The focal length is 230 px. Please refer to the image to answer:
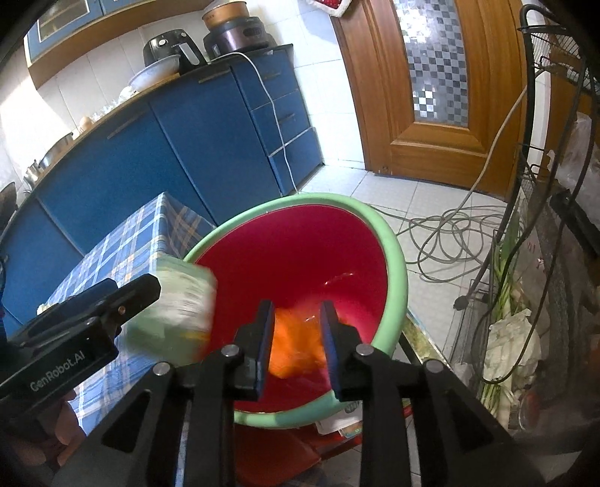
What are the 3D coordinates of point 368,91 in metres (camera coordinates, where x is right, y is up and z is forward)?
(0.315, 0.691, 0.811)

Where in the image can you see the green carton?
(180,311)

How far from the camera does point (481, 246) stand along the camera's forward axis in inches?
27.28

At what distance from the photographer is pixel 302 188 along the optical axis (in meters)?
1.265

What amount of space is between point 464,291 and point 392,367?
764 millimetres

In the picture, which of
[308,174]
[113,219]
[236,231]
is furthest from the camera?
[308,174]

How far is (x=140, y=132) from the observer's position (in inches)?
21.33

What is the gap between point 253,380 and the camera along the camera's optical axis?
68 millimetres

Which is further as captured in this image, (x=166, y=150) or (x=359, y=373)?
(x=166, y=150)

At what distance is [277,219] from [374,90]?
2.950 feet

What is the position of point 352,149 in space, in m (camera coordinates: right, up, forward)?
(0.310, 0.554, 1.194)

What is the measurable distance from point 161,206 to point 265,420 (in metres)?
0.356

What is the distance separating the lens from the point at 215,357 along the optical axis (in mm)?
72

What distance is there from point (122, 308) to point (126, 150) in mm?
701

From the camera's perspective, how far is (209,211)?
86.5cm

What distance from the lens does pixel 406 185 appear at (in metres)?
1.049

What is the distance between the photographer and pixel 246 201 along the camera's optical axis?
100.6 centimetres

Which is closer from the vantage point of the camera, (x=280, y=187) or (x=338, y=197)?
(x=338, y=197)

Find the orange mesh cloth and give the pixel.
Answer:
(296, 352)
